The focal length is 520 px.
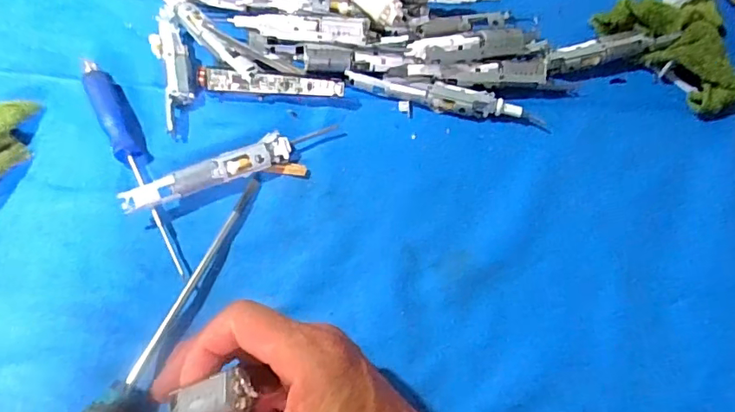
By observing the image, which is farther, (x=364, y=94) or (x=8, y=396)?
(x=364, y=94)

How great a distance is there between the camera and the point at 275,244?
338mm

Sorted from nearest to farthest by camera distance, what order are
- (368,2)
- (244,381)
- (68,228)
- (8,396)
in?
(244,381) → (8,396) → (68,228) → (368,2)

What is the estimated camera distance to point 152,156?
0.366 metres

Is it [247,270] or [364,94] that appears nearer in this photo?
[247,270]

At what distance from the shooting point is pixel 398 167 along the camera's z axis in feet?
1.204

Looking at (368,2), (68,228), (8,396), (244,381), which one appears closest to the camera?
(244,381)

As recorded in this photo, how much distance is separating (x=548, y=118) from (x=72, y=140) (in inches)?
13.66

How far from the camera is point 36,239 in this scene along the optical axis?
337mm

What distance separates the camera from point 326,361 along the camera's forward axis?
0.231m

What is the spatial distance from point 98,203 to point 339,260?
0.168 meters

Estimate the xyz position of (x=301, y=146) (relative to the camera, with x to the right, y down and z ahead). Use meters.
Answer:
(-0.048, -0.043, 0.374)

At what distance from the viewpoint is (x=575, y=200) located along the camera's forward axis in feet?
1.184

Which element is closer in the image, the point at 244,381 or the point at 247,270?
the point at 244,381

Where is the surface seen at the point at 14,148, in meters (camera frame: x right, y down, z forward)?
(-0.246, -0.040, 0.359)

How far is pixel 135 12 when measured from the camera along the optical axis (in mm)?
422

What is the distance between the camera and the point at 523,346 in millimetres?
315

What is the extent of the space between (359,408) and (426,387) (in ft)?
0.285

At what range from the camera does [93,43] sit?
40.4 centimetres

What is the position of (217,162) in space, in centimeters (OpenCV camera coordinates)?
(-10.1, -2.9, 34.6)

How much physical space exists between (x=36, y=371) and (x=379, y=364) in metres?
0.200

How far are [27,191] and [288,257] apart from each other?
186 mm

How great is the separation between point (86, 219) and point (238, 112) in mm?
128
